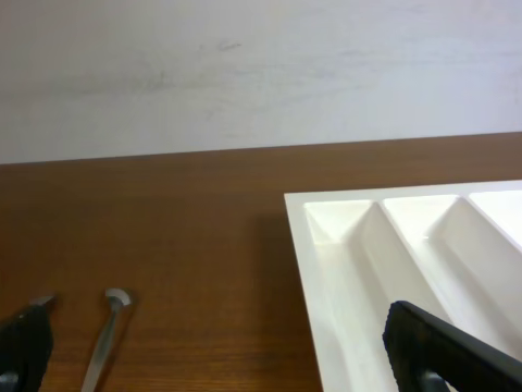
L/R offset to the metal spoon located at x=119, y=297 from the tips?
Left by 9.7cm.
Report the distance the metal spoon located at x=119, y=297 lies ahead of the fingertips along the gripper's heading.
Around 18.7cm.
